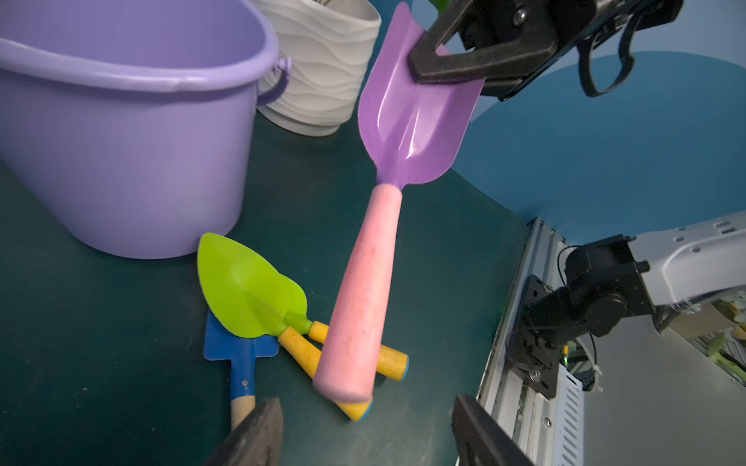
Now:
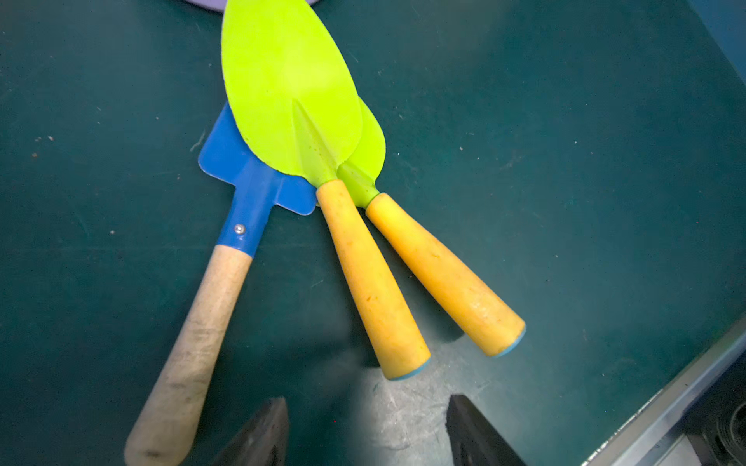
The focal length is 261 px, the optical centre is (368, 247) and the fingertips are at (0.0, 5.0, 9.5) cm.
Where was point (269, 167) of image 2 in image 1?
[245, 338]
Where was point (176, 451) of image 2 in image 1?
out of view
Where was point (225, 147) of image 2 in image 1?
[215, 340]
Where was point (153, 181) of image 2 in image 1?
[169, 383]
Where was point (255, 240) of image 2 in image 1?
[253, 385]
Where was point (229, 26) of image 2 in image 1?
[200, 264]
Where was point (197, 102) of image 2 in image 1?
[178, 320]
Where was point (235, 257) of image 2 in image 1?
[248, 400]
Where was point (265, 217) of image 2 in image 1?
[253, 368]
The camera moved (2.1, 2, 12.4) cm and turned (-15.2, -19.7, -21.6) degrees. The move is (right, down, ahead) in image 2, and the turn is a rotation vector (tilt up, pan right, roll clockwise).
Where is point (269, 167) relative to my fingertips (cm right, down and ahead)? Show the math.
Same point in image 1: (245, 338)
Lens distortion: small
Corrected for the turn = (245, 338) rotated by (15.2, 19.7, 21.6) degrees = (335, 232)
Parallax in x = 335 - 269 = 66 px
Pixels from centre = 335 - 368 = -33 px
Depth = (focal length * move right - pixels from centre * move ahead) / parallax = (261 * 2.1 - (-33) * 12.4) / 66 = (548.1 - (-409.2)) / 66 = 957.3 / 66 = 14.5 cm
Right of the camera: about -5.5 cm
Down from the camera: about -4.2 cm
From the fingertips = (right, down, depth) - fingertips = (-5.5, -4.2, 14.5) - (0.0, 5.0, 9.5) = (-5.5, -9.2, 5.0) cm
Would closing now pinch that exact spot? no
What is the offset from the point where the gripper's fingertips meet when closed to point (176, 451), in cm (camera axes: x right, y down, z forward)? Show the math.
Same point in image 1: out of view, so can't triangulate
Estimated depth: about 10.5 cm
Right of the camera: about -7.8 cm
Down from the camera: about 7.7 cm
From the fingertips = (right, down, depth) - fingertips = (-7.8, 7.7, 10.5) - (0.0, 5.0, 9.5) = (-7.8, 2.7, 1.0) cm
Would closing now pinch that exact spot? no
